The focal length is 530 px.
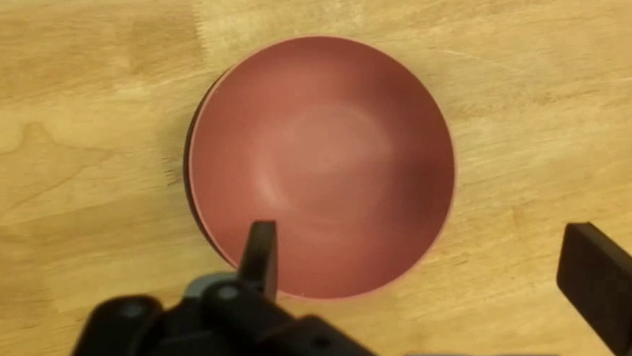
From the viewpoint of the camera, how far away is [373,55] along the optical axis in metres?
0.338

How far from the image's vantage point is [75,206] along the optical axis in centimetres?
40.4

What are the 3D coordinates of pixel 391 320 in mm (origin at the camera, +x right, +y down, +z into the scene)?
(62, 118, 436)

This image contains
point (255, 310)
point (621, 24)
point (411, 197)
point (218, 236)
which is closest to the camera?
point (255, 310)

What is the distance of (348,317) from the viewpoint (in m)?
0.433

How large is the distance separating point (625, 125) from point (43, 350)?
1.642ft

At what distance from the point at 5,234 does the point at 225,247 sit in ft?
0.601

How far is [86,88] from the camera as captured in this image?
0.391 m

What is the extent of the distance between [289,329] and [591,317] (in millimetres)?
94

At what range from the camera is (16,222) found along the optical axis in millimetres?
402

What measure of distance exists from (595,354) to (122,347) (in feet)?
1.546

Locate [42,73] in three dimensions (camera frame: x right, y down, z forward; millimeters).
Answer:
(-200, -76, 388)

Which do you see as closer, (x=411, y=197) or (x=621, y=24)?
(x=411, y=197)

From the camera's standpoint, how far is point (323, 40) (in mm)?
335

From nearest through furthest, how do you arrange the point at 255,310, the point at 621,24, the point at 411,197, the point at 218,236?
the point at 255,310 → the point at 218,236 → the point at 411,197 → the point at 621,24

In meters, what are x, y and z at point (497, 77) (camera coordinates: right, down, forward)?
(0.142, -0.079, 0.414)

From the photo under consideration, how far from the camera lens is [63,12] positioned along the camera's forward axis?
1.258 ft

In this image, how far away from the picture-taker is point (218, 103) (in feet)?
1.131

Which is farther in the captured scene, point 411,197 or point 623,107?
point 623,107

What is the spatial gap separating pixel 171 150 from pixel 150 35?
0.281 ft

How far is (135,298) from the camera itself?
108 mm

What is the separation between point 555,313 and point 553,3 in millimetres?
254
